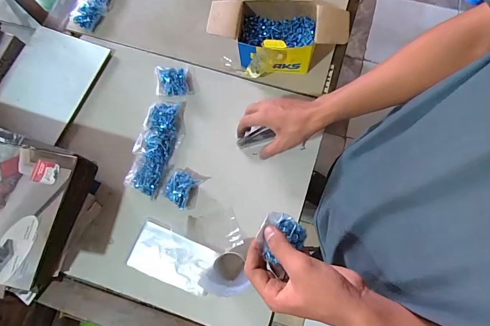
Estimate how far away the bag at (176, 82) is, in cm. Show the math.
Edges: (156, 82), (192, 82)
True span ~ 7.6 cm
Apparent span = 192 - 156 = 36 px
Focal length ~ 320 px
Distance from the camera = focal length * true span / apparent span = 320 * 7.6 / 36 = 67.6 cm
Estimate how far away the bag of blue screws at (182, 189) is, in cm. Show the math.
Edges: (190, 170), (173, 203)
True span ~ 7.1 cm
Apparent span = sqrt((190 - 173)**2 + (203 - 170)**2) = 37 px
Distance from the camera = focal length * true span / apparent span = 320 * 7.1 / 37 = 61.4 cm
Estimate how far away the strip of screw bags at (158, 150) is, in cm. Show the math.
Edges: (171, 101), (139, 191)
True span ~ 18.9 cm
Apparent span = sqrt((171 - 139)**2 + (191 - 101)**2) = 96 px
Distance from the camera = focal length * true span / apparent span = 320 * 18.9 / 96 = 63.0 cm
